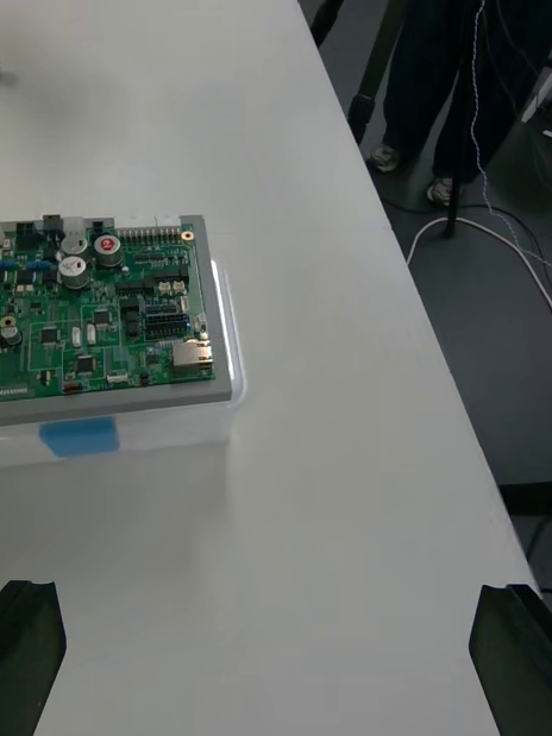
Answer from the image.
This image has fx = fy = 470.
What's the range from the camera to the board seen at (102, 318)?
0.316 m
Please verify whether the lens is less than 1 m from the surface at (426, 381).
Yes
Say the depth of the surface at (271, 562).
0.392 m
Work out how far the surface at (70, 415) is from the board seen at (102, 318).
0.070 m
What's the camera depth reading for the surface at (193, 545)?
0.391 m
